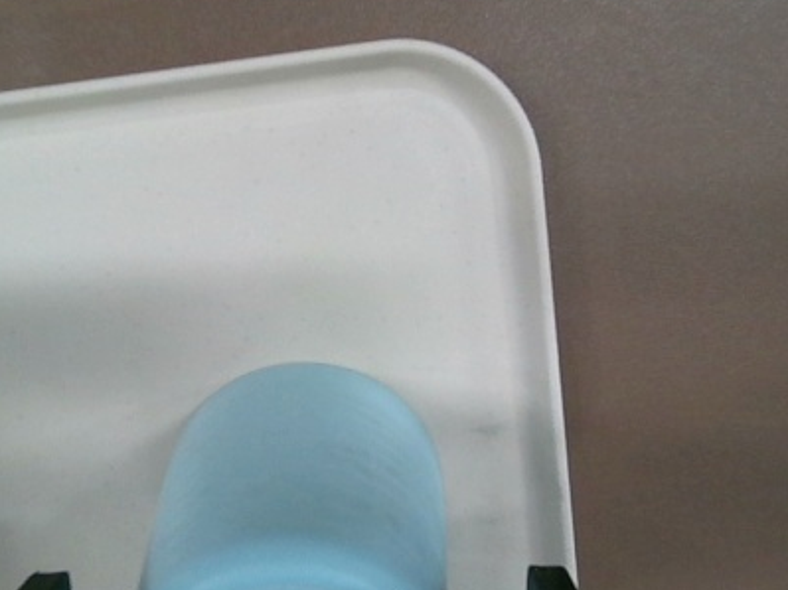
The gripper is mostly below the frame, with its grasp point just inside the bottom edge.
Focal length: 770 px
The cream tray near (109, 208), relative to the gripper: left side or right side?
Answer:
The cream tray near (109, 208)? left.
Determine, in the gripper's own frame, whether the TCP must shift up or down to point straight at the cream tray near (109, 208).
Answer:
You'd move up.
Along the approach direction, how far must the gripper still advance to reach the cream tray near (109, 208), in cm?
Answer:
Looks like 3.6 cm.
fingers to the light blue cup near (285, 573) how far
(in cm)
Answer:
The gap is 4.8 cm.
